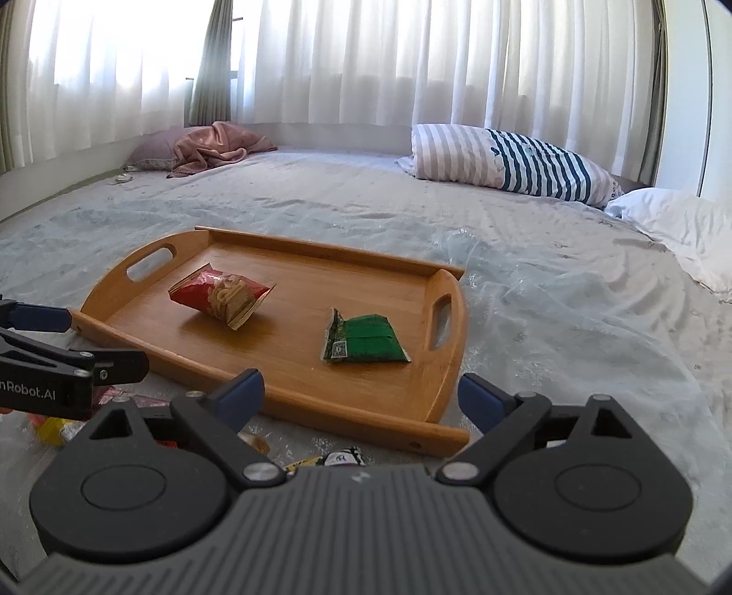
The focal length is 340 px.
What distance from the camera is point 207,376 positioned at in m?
0.210

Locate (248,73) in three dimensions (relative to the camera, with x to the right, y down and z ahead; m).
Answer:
(-0.608, -1.151, 1.466)

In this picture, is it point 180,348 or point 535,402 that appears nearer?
point 535,402

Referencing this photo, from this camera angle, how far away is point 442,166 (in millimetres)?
1073

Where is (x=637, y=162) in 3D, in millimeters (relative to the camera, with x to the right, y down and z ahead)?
(1433, -672, 1253)

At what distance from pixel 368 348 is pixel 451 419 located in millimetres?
84

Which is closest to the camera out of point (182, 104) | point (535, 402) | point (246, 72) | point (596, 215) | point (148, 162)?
point (535, 402)

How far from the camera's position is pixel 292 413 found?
203mm

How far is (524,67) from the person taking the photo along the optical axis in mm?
1235

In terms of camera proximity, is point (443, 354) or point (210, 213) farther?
point (210, 213)

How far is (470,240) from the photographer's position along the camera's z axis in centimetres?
44.5

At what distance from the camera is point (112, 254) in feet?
1.338

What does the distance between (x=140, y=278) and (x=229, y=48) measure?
1652 millimetres

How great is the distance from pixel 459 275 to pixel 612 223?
2.926 ft

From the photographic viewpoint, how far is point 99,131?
2.911ft

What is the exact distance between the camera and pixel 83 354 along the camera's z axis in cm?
11.7

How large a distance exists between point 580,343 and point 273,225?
1.553 feet

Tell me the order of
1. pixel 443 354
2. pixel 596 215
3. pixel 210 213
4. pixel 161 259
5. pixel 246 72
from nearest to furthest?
pixel 443 354, pixel 161 259, pixel 210 213, pixel 596 215, pixel 246 72

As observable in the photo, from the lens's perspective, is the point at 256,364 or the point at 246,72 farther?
the point at 246,72

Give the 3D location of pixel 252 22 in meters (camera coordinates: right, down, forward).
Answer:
(-0.581, -1.414, 1.313)

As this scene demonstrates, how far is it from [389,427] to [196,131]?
143.3 cm

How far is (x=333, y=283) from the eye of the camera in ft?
1.225

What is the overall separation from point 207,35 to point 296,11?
1.539ft
